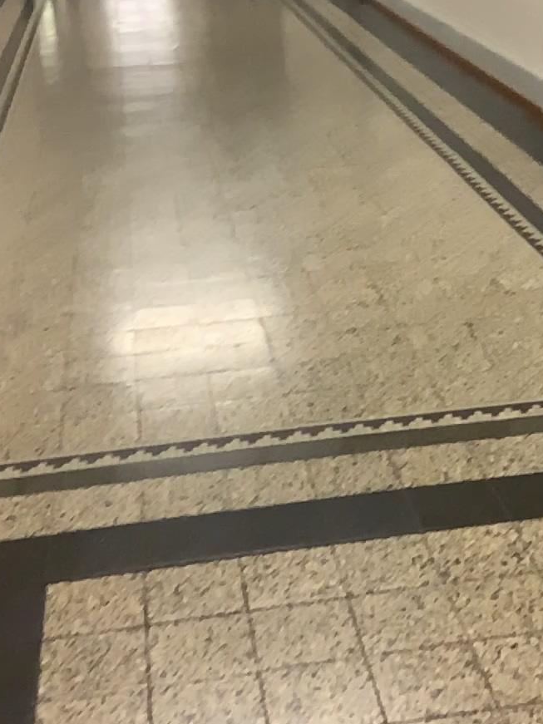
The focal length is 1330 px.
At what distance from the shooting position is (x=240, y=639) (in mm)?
2593

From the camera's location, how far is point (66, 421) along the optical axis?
11.7ft

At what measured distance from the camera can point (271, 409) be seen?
3.54m

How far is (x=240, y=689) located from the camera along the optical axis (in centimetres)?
245

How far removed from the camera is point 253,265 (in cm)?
458

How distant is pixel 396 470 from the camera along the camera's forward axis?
317 centimetres

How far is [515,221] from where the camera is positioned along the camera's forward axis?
4840mm

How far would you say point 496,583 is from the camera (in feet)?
8.86
